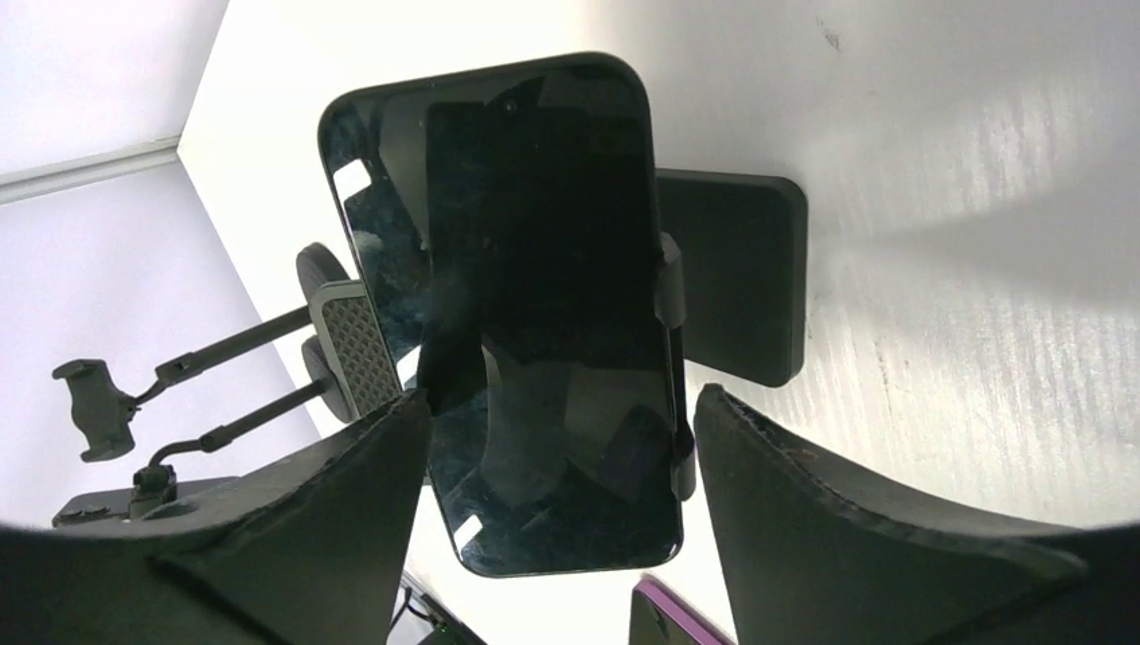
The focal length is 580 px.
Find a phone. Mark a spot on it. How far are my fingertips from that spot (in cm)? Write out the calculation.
Where the fingertips would meet: at (565, 397), depth ≈ 14.9 cm
Phone: at (496, 202), depth ≈ 12.3 cm
Ahead = object depth - fingertip depth = 12.3 - 14.9 = -2.6 cm
Right of the fingertips ≈ -1.4 cm
Down from the fingertips ≈ -4.4 cm
Total distance = √(ahead² + right² + down²) = √((-2.6)² + (-1.4)² + (-4.4)²) = 5.3 cm
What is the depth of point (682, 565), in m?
0.297
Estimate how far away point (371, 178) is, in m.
0.124
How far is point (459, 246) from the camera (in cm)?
12.8
